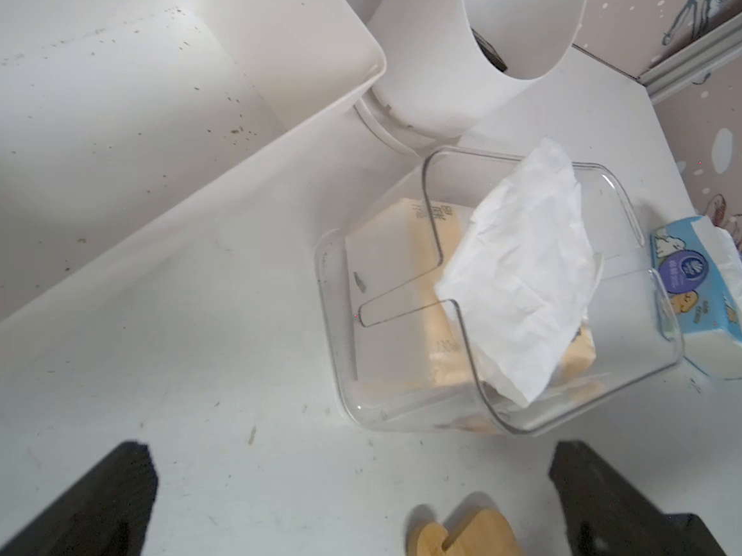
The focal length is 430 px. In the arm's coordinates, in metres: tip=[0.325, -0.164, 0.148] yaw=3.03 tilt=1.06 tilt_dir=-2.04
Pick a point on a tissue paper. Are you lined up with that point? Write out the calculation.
Tissue paper: at (523, 272)
Where the gripper would land if it went straight down: (197, 459)
Offset right in the picture ≈ 0.110 m
Offset up in the picture ≈ 0.071 m
Picture right, in the arm's axes = (cos(yaw), sin(yaw)) = (cos(3.03), sin(3.03)) = (-0.994, 0.111)
Picture up, in the arm's axes = (-sin(yaw), cos(yaw)) = (-0.111, -0.994)
Move = offset right × picture right + offset up × picture up = 0.110 × (-0.994, 0.111) + 0.071 × (-0.111, -0.994) = (-0.117, -0.058) m
Goal = tip + move = (0.325, -0.164) + (-0.117, -0.058) = (0.208, -0.222) m
Length of the move = √((-0.117)² + (-0.058)²) = 0.131 m
Lined up (within 0.02 m)? 0.131 ≥ 0.02, so no
